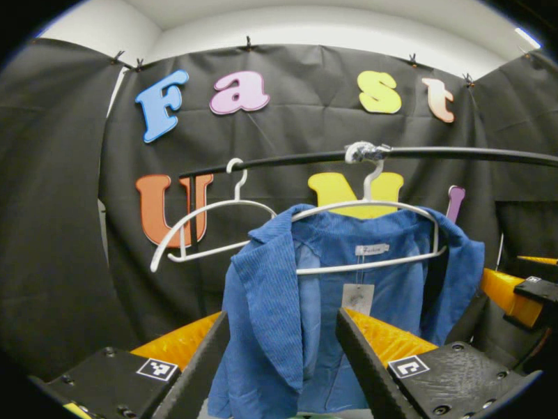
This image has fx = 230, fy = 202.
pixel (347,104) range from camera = 0.709 m
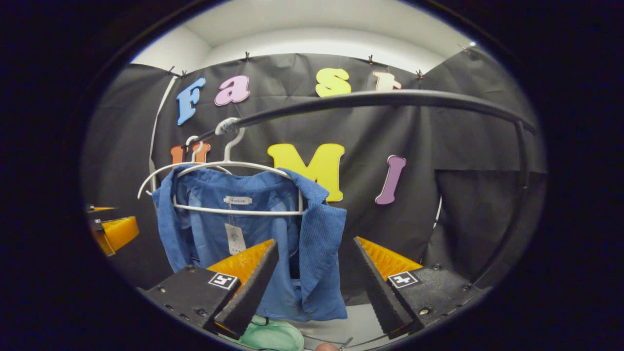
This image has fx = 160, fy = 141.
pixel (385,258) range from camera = 0.097 m
